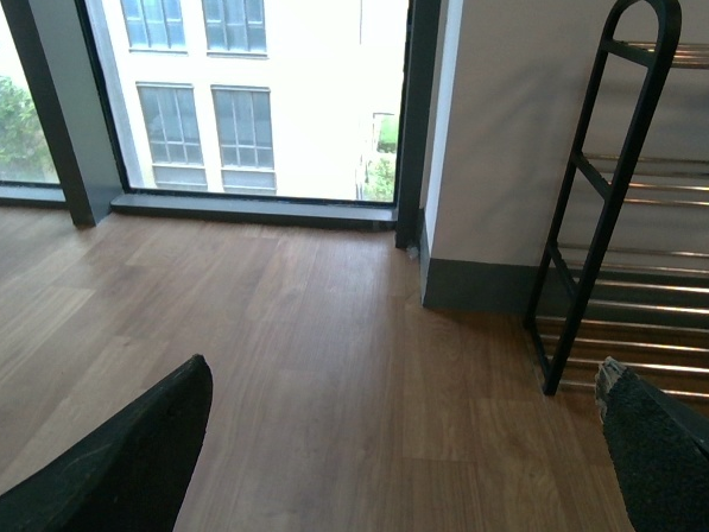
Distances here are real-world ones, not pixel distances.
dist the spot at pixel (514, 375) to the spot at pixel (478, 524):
0.27 metres
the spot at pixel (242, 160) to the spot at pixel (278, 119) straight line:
0.18 metres
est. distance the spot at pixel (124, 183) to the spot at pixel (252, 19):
0.62 metres
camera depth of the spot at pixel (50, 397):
0.75 metres
